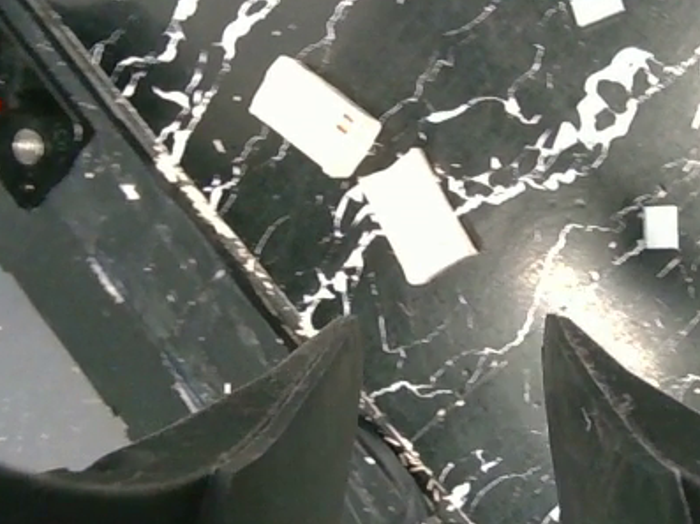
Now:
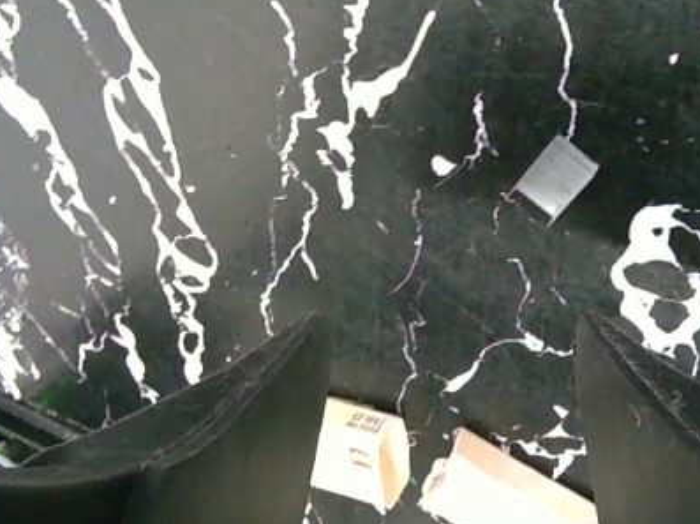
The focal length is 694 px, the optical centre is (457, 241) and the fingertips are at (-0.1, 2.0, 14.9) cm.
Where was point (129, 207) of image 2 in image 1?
out of view
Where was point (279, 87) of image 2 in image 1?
out of view
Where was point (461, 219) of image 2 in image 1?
[525, 6]
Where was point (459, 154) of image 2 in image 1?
out of view
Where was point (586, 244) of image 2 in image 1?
[586, 54]
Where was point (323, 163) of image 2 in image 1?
out of view
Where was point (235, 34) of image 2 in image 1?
out of view
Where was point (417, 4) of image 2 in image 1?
out of view
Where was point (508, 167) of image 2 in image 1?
out of view
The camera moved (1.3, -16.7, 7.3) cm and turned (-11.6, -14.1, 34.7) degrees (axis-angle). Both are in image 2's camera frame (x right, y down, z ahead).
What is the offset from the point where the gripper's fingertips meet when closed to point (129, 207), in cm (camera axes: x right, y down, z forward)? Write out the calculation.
Match in image 1: out of view, so can't triangulate
Estimated depth ~ 24.0 cm
Right of the camera = (x - centre x) * depth / focal length = (129 - 457) * 24.0 / 694 = -11.3 cm
Down from the camera = (y - centre y) * depth / focal length = (207 - 241) * 24.0 / 694 = -1.2 cm
From the fingertips = (right, down, depth) - fingertips = (-11.3, -1.2, 24.0) - (-0.1, 2.0, 14.9) = (-11.2, -3.2, 9.1) cm
Between the fingers? no
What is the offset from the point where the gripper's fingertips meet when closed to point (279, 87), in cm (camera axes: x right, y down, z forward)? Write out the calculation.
Match in image 1: out of view, so can't triangulate
Estimated depth ~ 18.9 cm
Right of the camera = (x - centre x) * depth / focal length = (279 - 457) * 18.9 / 694 = -4.8 cm
Down from the camera = (y - centre y) * depth / focal length = (87 - 241) * 18.9 / 694 = -4.2 cm
From the fingertips = (right, down, depth) - fingertips = (-4.8, -4.2, 18.9) - (-0.1, 2.0, 14.9) = (-4.7, -6.2, 4.0) cm
Between the fingers? no
